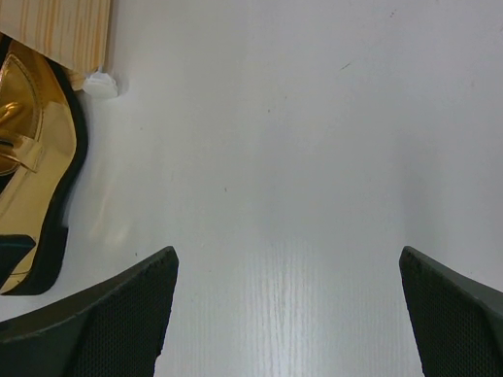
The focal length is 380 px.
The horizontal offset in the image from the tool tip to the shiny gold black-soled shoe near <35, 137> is 0.260 m left.
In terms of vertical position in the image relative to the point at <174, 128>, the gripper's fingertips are further down.
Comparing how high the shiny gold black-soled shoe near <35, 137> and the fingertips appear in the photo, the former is higher.
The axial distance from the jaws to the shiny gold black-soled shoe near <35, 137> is 0.223 m.
